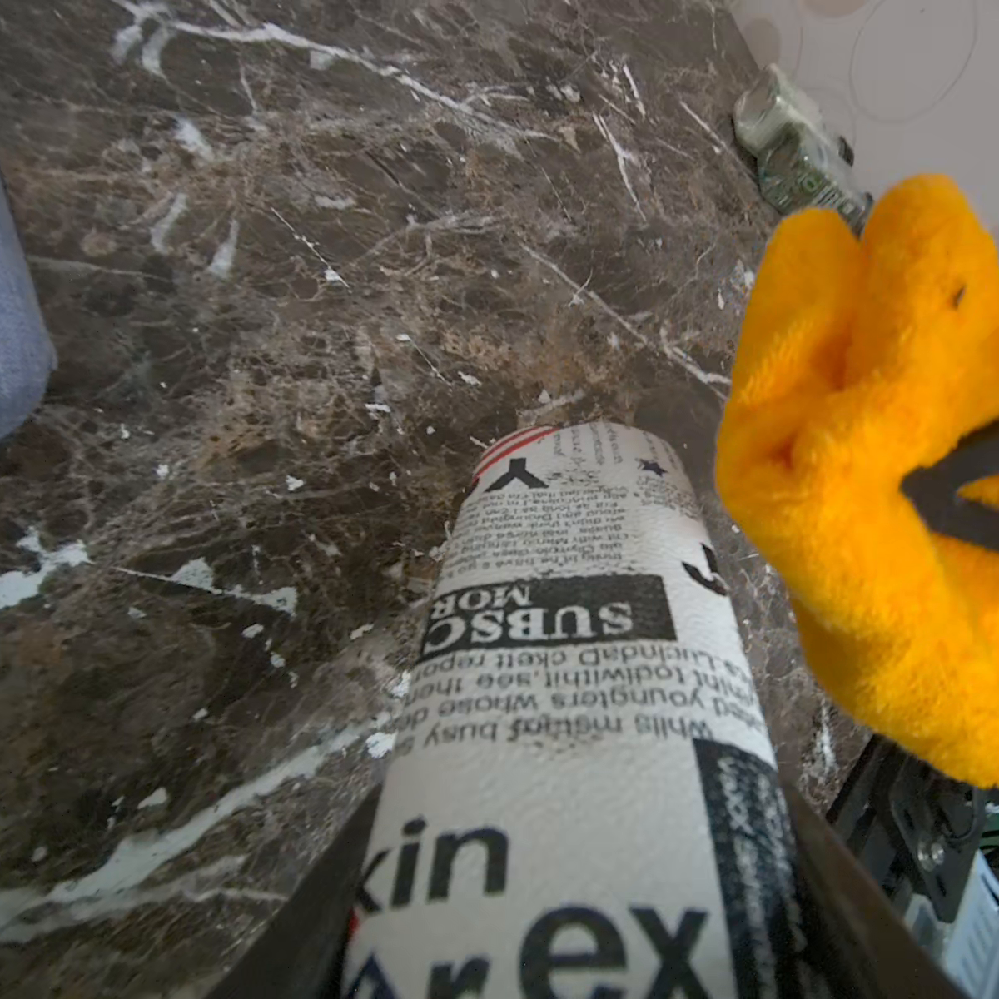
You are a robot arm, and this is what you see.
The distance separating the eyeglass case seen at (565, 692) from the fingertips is 27 mm.
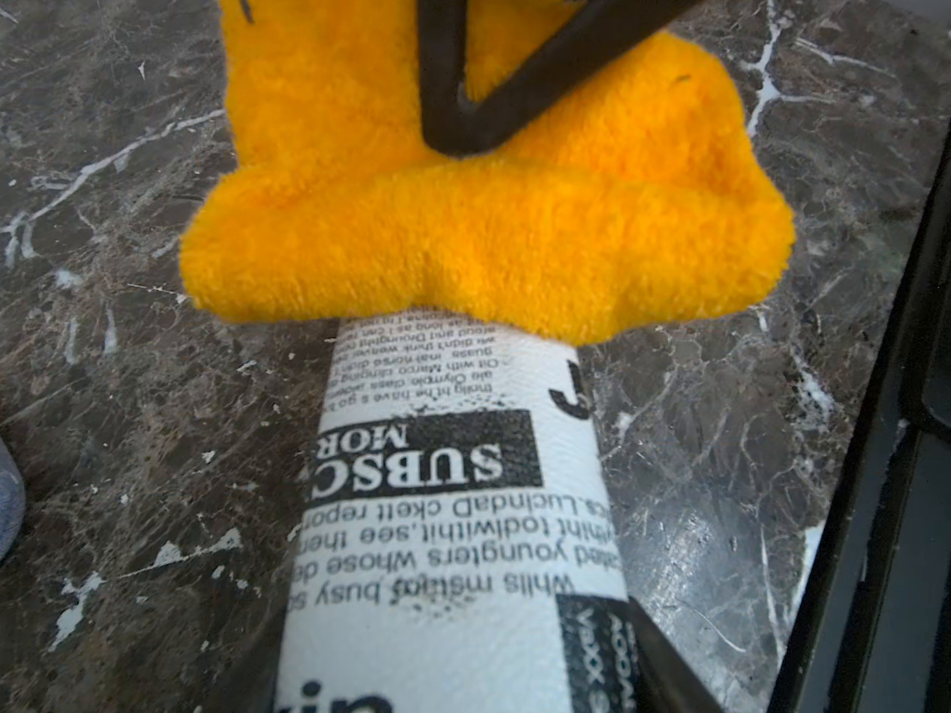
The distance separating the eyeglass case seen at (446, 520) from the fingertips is 31 mm.
